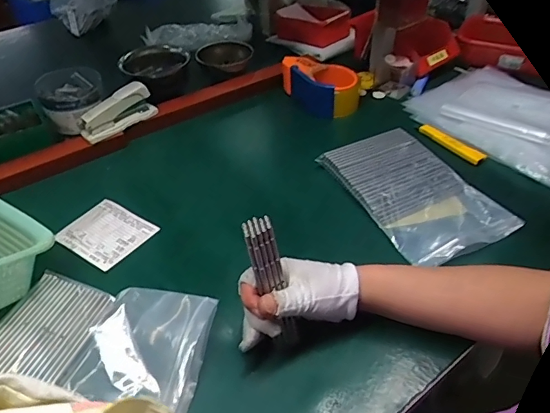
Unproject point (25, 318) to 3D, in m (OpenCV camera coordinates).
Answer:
(-0.266, 0.119, 0.493)

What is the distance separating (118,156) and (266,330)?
16.20 inches

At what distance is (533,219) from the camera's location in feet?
1.810

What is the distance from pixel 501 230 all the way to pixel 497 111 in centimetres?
23.6

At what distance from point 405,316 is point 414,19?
1.562ft

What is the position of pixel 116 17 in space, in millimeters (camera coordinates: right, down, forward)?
(-391, -466, 1140)

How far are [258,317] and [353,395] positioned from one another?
0.111m

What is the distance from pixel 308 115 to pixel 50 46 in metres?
0.702

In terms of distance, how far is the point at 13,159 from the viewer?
2.345ft

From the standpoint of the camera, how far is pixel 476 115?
704 mm

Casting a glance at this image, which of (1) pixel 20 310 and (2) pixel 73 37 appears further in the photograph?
(2) pixel 73 37

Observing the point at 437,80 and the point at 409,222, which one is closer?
the point at 409,222

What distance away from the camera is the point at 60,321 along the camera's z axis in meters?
0.491

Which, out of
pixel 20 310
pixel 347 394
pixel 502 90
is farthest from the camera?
pixel 502 90

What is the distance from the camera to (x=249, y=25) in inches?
41.76

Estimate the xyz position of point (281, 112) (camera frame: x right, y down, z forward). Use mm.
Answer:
(12, -169, 833)

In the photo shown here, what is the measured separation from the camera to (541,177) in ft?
1.983

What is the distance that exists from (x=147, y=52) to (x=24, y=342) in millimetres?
560

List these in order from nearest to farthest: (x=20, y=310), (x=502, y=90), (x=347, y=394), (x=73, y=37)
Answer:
1. (x=347, y=394)
2. (x=20, y=310)
3. (x=502, y=90)
4. (x=73, y=37)

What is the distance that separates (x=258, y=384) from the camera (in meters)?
0.450

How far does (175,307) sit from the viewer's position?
46.5 centimetres

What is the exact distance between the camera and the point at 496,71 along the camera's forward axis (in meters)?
0.799

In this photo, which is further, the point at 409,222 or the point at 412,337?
the point at 409,222
